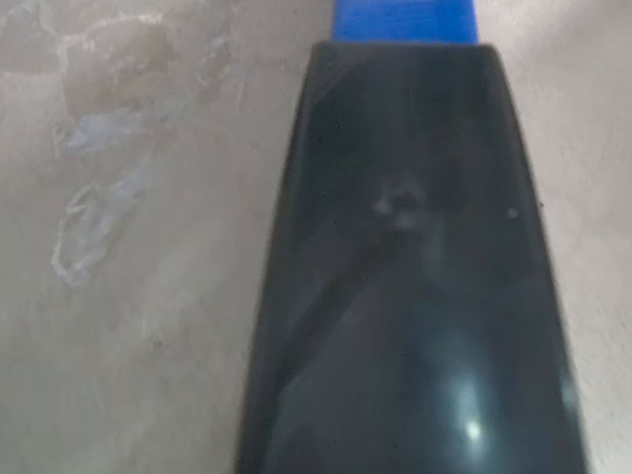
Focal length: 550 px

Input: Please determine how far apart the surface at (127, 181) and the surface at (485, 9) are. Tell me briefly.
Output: They're about 11.1 centimeters apart.
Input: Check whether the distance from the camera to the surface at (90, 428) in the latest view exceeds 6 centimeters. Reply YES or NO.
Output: YES.
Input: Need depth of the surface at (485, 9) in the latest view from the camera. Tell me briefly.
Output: I'd say 15.6 centimeters.
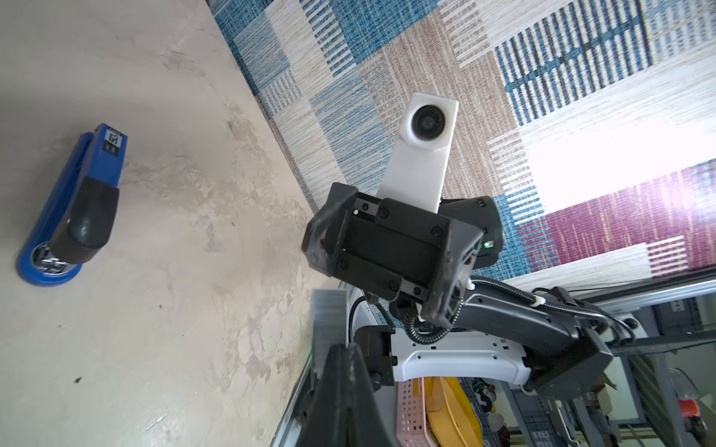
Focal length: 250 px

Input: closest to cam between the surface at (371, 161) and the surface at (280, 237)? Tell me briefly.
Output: The surface at (280, 237) is closer.
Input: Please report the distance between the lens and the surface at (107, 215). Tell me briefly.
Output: I'd say 21.3 centimeters.
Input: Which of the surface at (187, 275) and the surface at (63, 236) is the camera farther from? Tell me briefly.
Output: the surface at (187, 275)
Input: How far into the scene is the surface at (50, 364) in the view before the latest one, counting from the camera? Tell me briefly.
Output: That's 13.6 centimeters.
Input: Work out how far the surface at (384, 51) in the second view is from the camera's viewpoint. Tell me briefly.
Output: The depth is 56.1 centimeters.
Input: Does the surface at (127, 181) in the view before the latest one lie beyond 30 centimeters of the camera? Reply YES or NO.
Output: NO.
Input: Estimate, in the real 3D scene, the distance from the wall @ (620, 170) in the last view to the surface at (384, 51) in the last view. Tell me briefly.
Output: That's roughly 54.7 centimeters.
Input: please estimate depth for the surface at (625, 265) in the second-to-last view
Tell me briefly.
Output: It's about 14.7 centimeters away.
